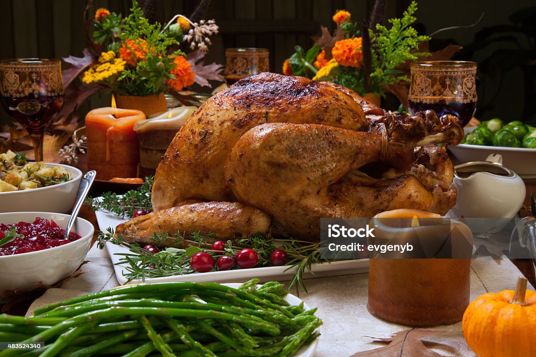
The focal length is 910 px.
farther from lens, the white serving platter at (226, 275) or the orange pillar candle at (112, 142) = the orange pillar candle
